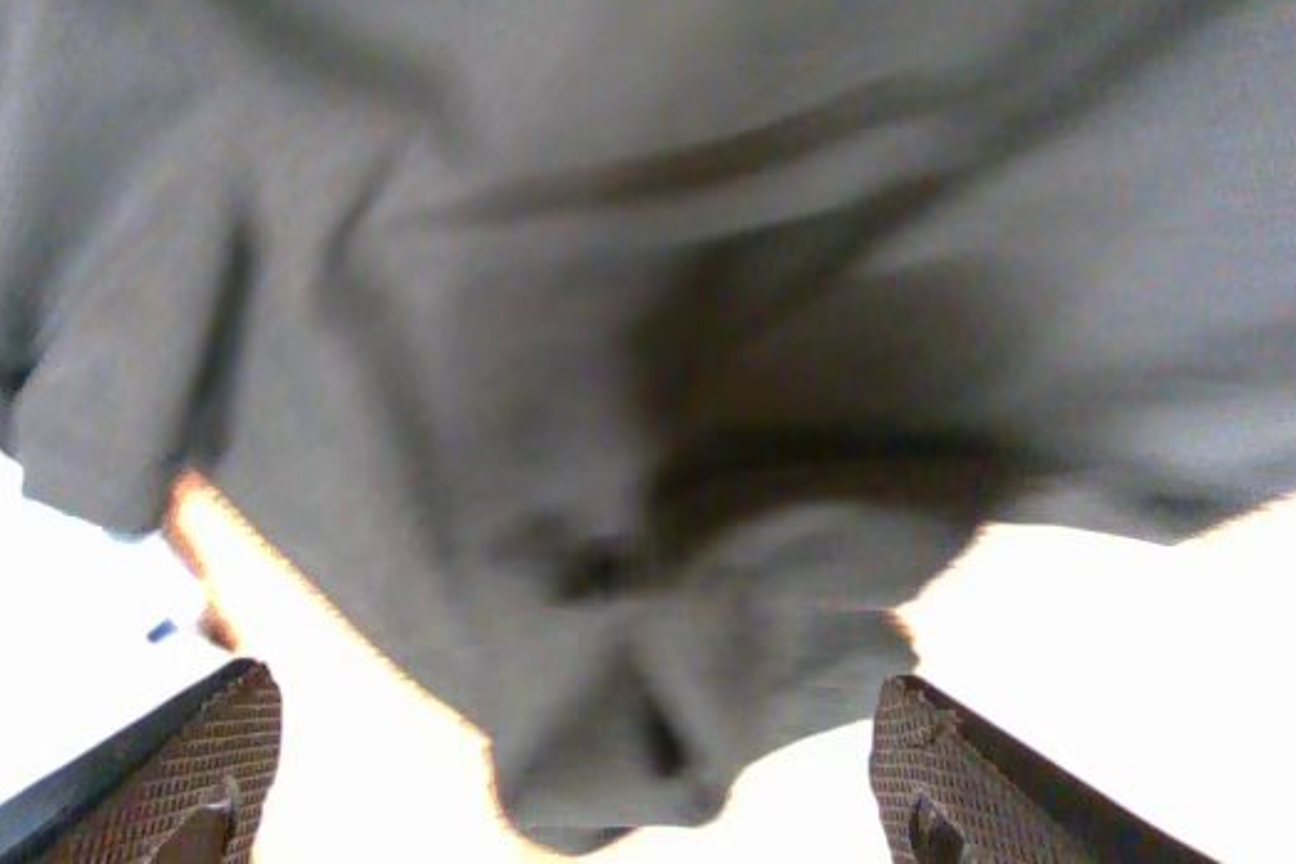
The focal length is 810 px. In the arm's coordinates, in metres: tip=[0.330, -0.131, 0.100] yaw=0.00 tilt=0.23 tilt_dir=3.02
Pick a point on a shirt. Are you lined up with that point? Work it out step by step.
Shirt: at (604, 343)
Spot straight below the gripper: (684, 380)
Gap right in the image ≈ -0.020 m
Gap up in the image ≈ 0.007 m
Image right, in the arm's axes = (cos(yaw), sin(yaw)) = (cos(0.00), sin(0.00)) = (1.000, 0.000)
Image up, in the arm's axes = (-sin(yaw), cos(yaw)) = (0.000, 1.000)
Move = gap right × image right + gap up × image up = -0.020 × (1.000, 0.000) + 0.007 × (0.000, 1.000) = (-0.020, 0.007) m
Target = tip + move = (0.330, -0.131) + (-0.020, 0.007) = (0.310, -0.124) m
Distance to move = √((-0.020)² + 0.007²) = 0.021 m
Lined up (within 0.02 m)? 0.021 ≥ 0.02, so no
